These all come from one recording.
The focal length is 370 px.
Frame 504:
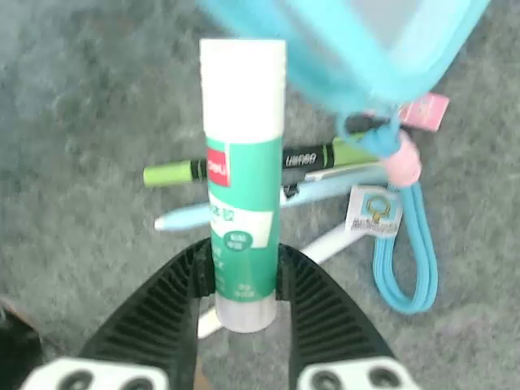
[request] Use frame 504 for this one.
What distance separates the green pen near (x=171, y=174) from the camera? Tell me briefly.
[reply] 19.9 cm or so.
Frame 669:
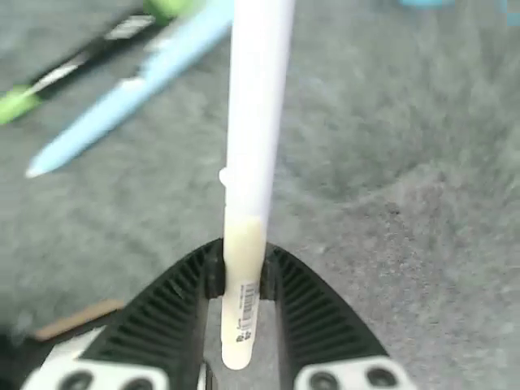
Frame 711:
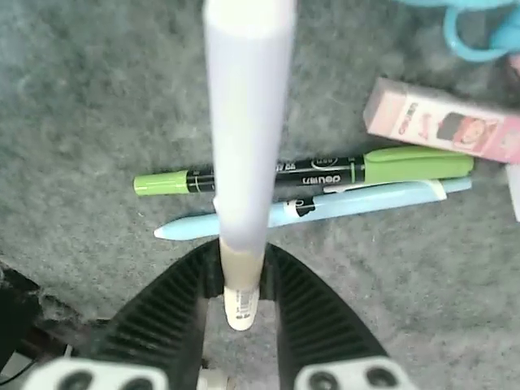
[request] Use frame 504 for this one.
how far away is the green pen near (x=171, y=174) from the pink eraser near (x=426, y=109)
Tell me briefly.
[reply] About 13.7 cm apart.
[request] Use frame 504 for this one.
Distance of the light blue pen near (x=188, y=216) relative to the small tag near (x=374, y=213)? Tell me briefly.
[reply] Roughly 10.7 cm.
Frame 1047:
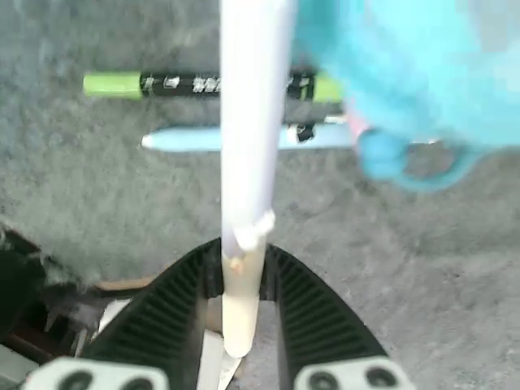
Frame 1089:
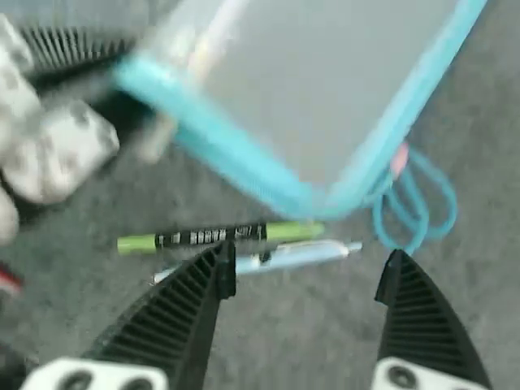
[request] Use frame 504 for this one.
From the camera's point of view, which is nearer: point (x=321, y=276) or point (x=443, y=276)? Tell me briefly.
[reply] Closer: point (x=321, y=276)
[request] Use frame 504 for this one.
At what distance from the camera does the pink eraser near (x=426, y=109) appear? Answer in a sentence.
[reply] That's 18.9 cm.
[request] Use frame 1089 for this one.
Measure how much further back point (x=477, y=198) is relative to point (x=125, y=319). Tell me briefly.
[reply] Approximately 17.2 cm.
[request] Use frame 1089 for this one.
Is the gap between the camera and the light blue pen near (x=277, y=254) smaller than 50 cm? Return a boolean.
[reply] true
